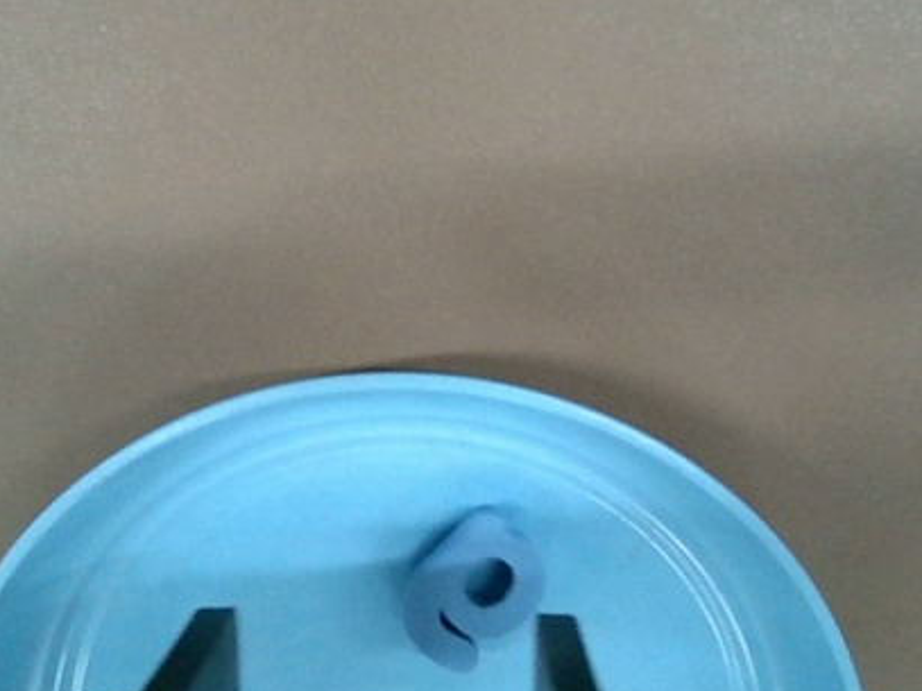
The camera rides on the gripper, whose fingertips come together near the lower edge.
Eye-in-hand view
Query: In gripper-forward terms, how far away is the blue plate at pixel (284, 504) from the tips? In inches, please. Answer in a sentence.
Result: Counting only the direction the gripper points, the blue plate at pixel (284, 504) is ahead of the jaw tips by 1.0 in.
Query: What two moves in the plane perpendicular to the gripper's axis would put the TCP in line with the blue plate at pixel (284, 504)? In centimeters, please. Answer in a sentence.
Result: To center the blue plate at pixel (284, 504) on the tool axis, the gripper moves 2.3 cm to the left and 2.7 cm up.
